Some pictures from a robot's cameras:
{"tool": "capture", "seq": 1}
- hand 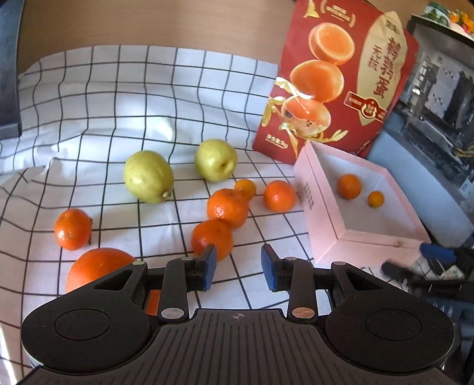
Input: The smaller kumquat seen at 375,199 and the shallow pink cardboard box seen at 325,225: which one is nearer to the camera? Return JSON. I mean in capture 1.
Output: {"estimate": "shallow pink cardboard box"}
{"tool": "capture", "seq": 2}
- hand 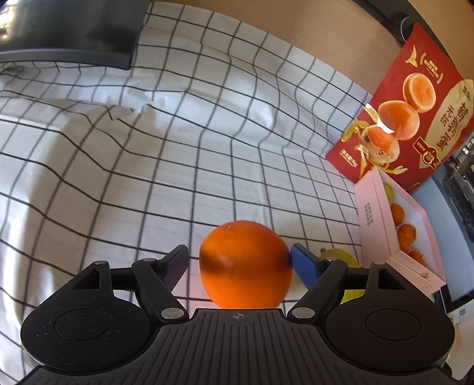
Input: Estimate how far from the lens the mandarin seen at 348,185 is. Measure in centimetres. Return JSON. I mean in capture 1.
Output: {"estimate_cm": 35.2}
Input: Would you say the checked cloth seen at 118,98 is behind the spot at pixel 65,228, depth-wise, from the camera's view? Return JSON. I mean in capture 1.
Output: {"estimate": true}
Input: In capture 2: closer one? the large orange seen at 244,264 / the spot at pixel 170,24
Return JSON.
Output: {"estimate": "large orange seen at 244,264"}
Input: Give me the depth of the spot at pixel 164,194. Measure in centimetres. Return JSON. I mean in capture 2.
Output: {"estimate_cm": 22.3}
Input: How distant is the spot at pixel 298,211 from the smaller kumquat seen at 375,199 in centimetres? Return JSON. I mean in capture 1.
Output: {"estimate_cm": 17.7}
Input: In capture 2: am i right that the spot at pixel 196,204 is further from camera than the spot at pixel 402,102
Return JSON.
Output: {"estimate": false}
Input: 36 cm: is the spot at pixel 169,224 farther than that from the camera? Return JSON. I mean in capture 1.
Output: {"estimate": false}
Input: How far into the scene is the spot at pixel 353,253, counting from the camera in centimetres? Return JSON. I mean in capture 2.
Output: {"estimate_cm": 28.1}
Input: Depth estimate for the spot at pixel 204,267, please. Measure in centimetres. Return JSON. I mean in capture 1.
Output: {"estimate_cm": 10.2}
